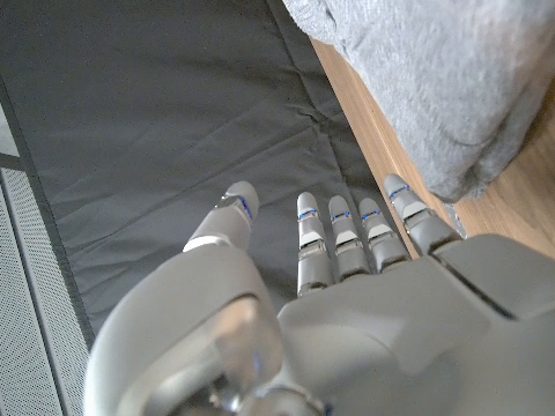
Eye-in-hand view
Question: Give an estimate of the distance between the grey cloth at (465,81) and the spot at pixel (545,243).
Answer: Straight line: 0.108 meters.

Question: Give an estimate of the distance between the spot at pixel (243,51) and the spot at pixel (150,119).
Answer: Straight line: 0.274 meters.

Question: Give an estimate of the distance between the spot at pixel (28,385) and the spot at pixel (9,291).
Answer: Straight line: 0.367 meters.

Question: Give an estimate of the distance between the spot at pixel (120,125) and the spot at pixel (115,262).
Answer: Straight line: 0.320 meters.

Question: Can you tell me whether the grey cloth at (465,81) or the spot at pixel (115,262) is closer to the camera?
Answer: The grey cloth at (465,81), I think.

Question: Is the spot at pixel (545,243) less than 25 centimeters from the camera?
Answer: Yes.

